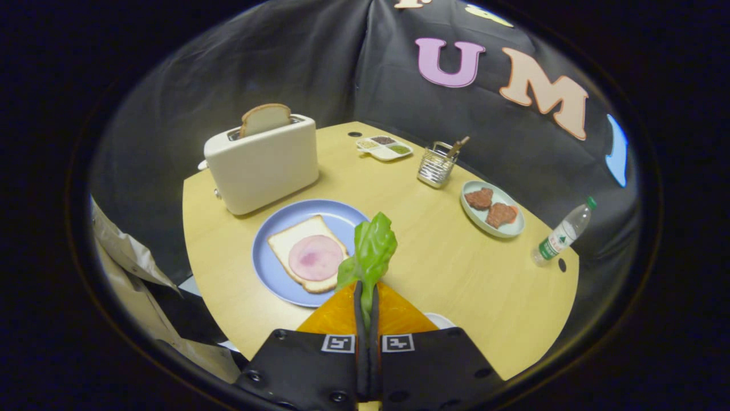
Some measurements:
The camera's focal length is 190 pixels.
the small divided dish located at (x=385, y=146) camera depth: 22 in
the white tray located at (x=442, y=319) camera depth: 9 in
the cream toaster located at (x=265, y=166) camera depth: 11 in
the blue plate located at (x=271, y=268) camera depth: 10 in
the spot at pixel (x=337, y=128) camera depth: 28 in
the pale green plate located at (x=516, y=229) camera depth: 14 in
